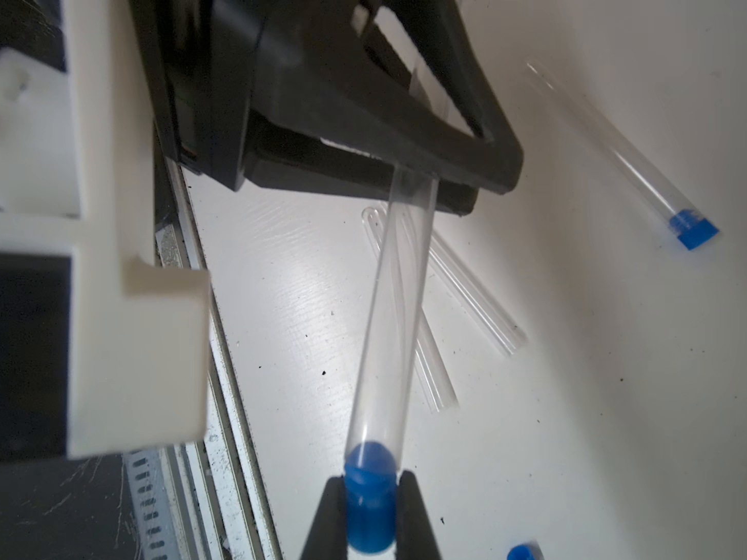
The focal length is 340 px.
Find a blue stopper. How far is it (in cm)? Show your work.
Pixel: (371, 468)
Edge pixels: (346, 497), (395, 497)
Apparent size = 395 − 346 = 49 px
True size ≈ 1.2 cm
Depth = focal length × true size ÷ apparent size = 340 × 1.2 ÷ 49 = 8.3 cm
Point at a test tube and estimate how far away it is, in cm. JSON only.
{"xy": [689, 225], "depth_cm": 20.6}
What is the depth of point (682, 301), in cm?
21.2
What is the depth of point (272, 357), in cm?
28.3
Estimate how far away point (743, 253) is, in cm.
20.6
